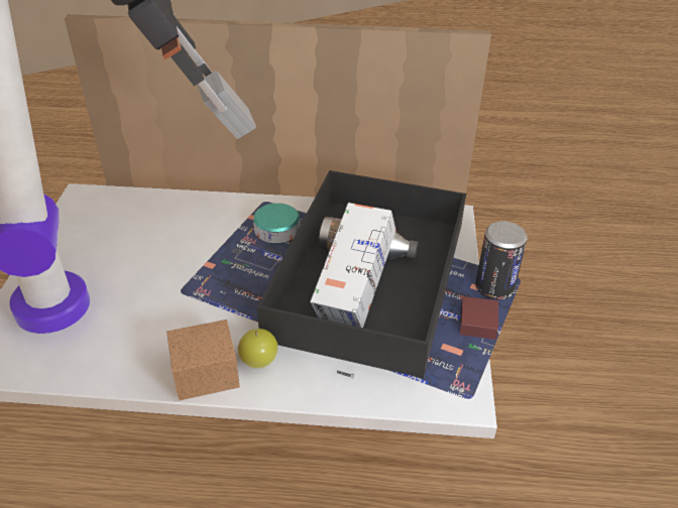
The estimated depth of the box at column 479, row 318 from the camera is 1.1 meters.
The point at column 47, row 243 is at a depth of 1.0 meters.
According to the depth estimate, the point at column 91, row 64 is 1.4 meters from the camera.
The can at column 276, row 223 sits 1.3 meters from the camera.
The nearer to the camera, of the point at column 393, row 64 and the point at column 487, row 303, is the point at column 487, row 303.
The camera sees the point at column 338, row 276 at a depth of 1.1 meters.
